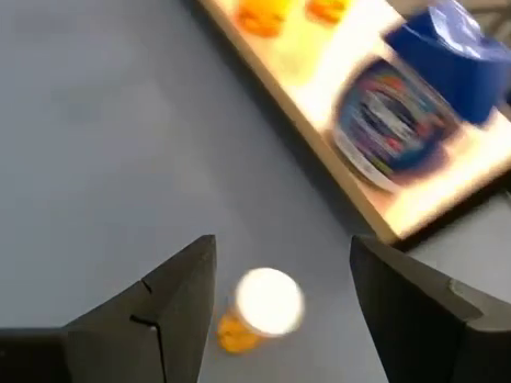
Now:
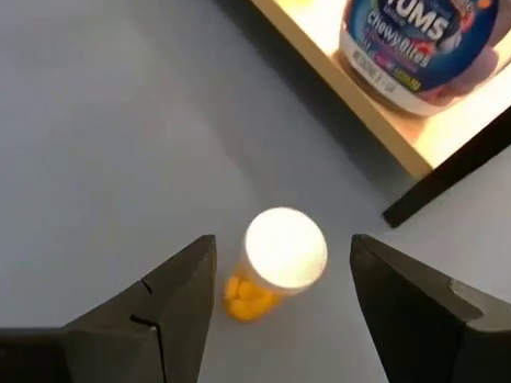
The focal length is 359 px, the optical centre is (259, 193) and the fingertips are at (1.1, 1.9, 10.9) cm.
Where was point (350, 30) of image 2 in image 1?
[338, 119]
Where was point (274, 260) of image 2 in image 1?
[260, 310]
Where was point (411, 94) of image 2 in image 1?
[384, 176]
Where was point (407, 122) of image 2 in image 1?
[379, 196]
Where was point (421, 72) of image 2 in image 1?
[392, 161]
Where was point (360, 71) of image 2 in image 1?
[343, 151]
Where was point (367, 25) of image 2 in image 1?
[352, 120]
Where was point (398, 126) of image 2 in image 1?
[371, 198]
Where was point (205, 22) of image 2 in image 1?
[219, 90]
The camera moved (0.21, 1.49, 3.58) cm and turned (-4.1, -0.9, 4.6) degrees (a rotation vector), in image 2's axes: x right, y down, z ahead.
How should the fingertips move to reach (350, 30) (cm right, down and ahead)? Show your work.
In image 1: (338, 119)
Lens distortion: small
Without the rotation = (338, 119) rotated by (4.1, 0.9, -4.6) degrees = (338, 85)
Disparity in y = 85 − 30 = 55 px
Pixels from centre = 85 − 193 = -108 px
Depth = (focal length × move down − pixels from centre × move ahead) ÷ disparity = (359 × 1.49 − (-108) × 3.58) ÷ 55 = (534.91 − (-386.64)) ÷ 55 = 921.55 ÷ 55 = 16.8 cm
Right of the camera = (x − centre x) × depth ÷ focal length = (350 − 259) × 16.8 ÷ 359 = 4.3 cm
Down from the camera = (y − centre y) × depth ÷ focal length = (30 − 193) × 16.8 ÷ 359 = -7.6 cm
Offset = (right, down, depth) − fingertips = (4.3, -7.6, 16.8) − (1.1, 1.9, 10.9) = (3.2, -9.5, 5.9) cm
Between the fingers? no
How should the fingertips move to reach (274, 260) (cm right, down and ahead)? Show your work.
In image 1: (260, 310)
Lens distortion: small
Without the rotation = (260, 310) rotated by (4.1, 0.9, -4.6) degrees = (274, 282)
Disparity in y = 282 − 260 = 22 px
Pixels from centre = 282 − 193 = 89 px
Depth = (focal length × move down − pixels from centre × move ahead) ÷ disparity = (359 × 1.49 − 89 × 3.58) ÷ 22 = (534.91 − 318.62) ÷ 22 = 216.29 ÷ 22 = 9.8 cm
Right of the camera = (x − centre x) × depth ÷ focal length = (274 − 259) × 9.8 ÷ 359 = 0.4 cm
Down from the camera = (y − centre y) × depth ÷ focal length = (260 − 193) × 9.8 ÷ 359 = 1.8 cm
Offset = (right, down, depth) − fingertips = (0.4, 1.8, 9.8) − (1.1, 1.9, 10.9) = (-0.7, -0.1, -1.1) cm
Between the fingers? yes
